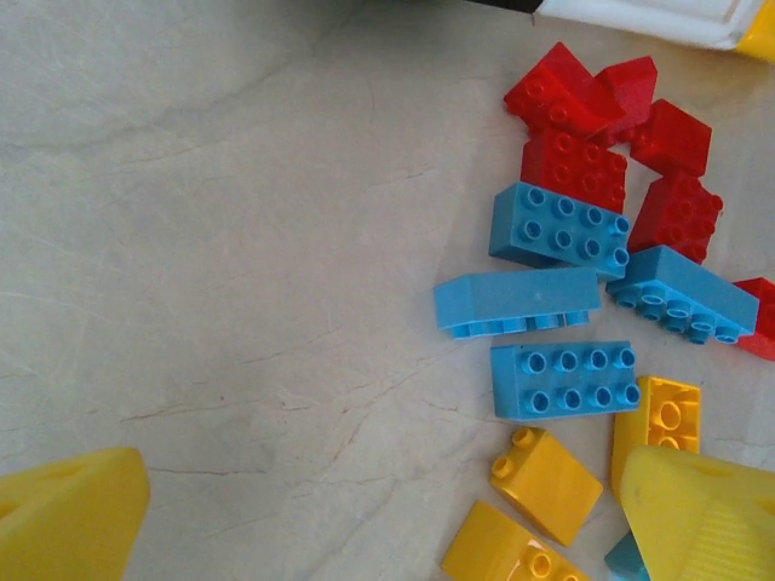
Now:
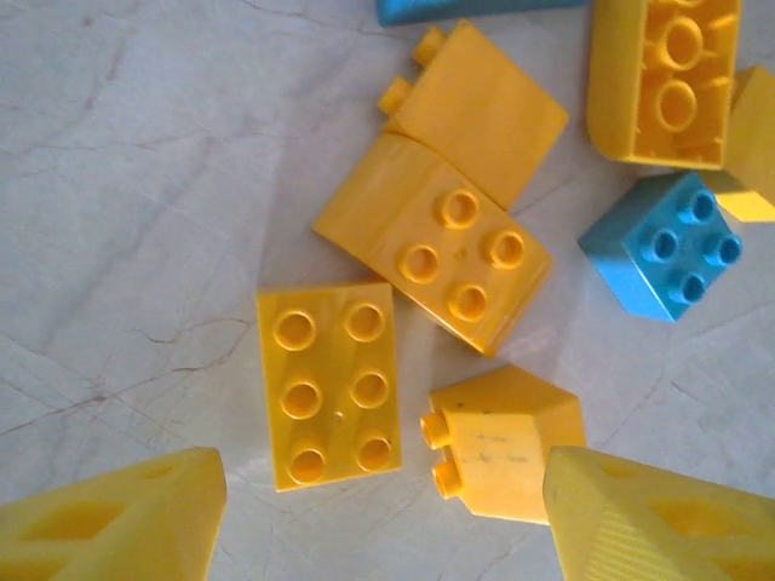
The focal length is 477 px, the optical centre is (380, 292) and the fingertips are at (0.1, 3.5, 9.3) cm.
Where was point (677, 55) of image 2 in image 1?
[667, 422]
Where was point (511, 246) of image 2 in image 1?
out of view
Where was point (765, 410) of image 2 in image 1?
out of view
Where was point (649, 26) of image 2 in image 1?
[650, 408]
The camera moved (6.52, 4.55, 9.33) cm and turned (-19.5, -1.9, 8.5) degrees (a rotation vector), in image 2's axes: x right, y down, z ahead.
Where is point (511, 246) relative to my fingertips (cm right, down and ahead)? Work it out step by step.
In image 1: out of view, so can't triangulate
Depth by eye: about 11.8 cm
Right of the camera = (x - centre x) * depth / focal length = (511 - 380) * 11.8 / 477 = 3.2 cm
Down from the camera = (y - centre y) * depth / focal length = (246 - 292) * 11.8 / 477 = -1.1 cm
From the fingertips = (right, down, depth) - fingertips = (3.2, -1.1, 11.8) - (0.1, 3.5, 9.3) = (3.1, -4.6, 2.5) cm
Would closing now pinch that exact spot? no
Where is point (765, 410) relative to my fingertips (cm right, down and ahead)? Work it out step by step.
In image 1: out of view, so can't triangulate
Depth by eye: about 17.5 cm
Right of the camera: about 14.3 cm
Down from the camera: about 4.4 cm
From the fingertips = (right, down, depth) - fingertips = (14.3, 4.4, 17.5) - (0.1, 3.5, 9.3) = (14.2, 0.9, 8.2) cm
Would closing now pinch that exact spot? no
